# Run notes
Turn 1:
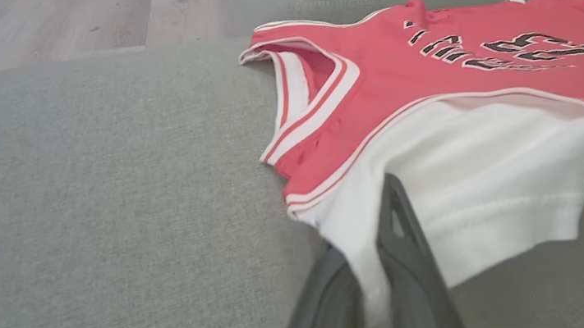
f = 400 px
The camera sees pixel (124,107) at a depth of 307mm.
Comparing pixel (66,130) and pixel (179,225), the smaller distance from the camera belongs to pixel (179,225).
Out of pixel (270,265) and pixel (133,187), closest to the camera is pixel (270,265).
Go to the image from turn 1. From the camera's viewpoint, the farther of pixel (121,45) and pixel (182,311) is pixel (121,45).
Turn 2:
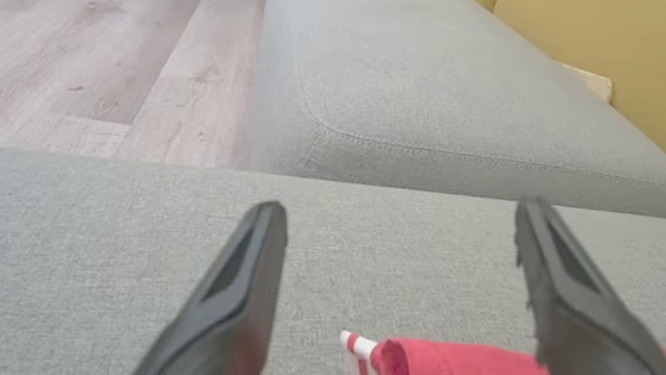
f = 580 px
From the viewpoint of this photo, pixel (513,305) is 342mm away.
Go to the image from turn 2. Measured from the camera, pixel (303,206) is 419mm away.
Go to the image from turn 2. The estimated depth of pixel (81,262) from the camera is 320mm.
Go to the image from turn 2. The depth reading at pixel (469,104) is 728mm.
